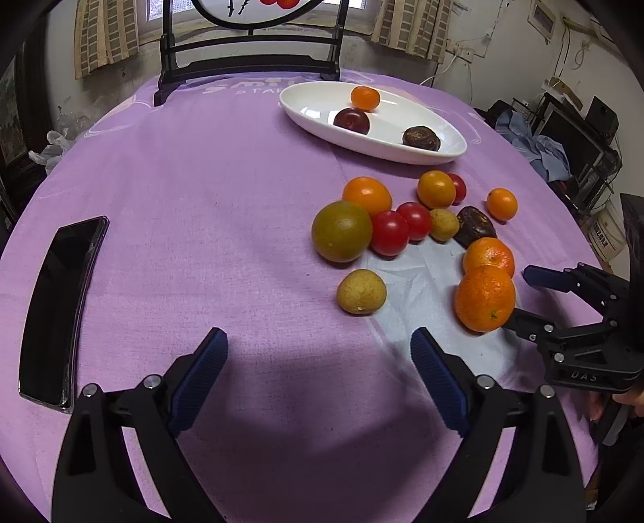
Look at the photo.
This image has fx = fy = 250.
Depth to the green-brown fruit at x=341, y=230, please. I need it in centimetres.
14.0 centimetres

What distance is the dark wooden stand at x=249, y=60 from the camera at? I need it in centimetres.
35.2 centimetres

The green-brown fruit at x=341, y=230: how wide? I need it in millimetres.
35 millimetres

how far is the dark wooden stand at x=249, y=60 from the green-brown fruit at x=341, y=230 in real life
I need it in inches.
18.4 inches

